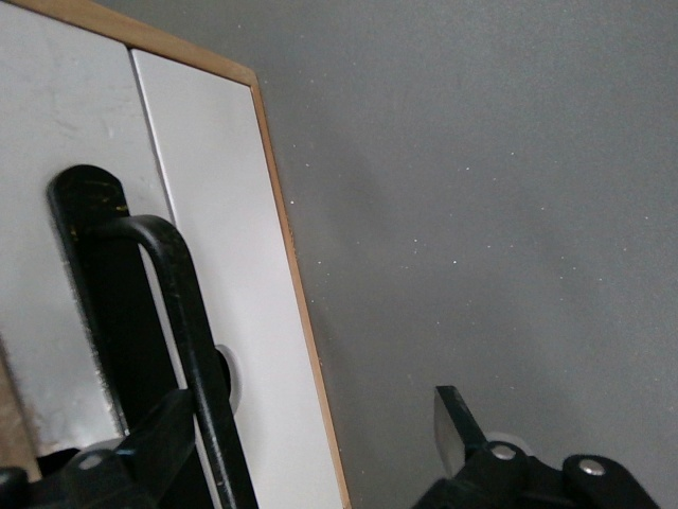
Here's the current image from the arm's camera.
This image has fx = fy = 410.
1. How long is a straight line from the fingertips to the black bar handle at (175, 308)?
7.0 centimetres
